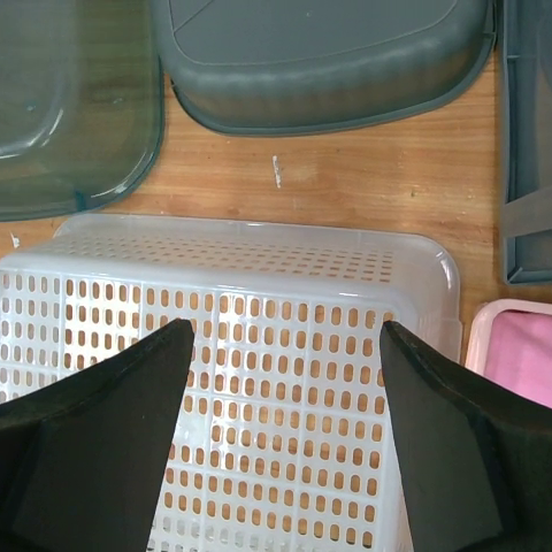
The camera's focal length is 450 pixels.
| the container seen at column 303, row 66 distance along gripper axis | 20.9 cm |
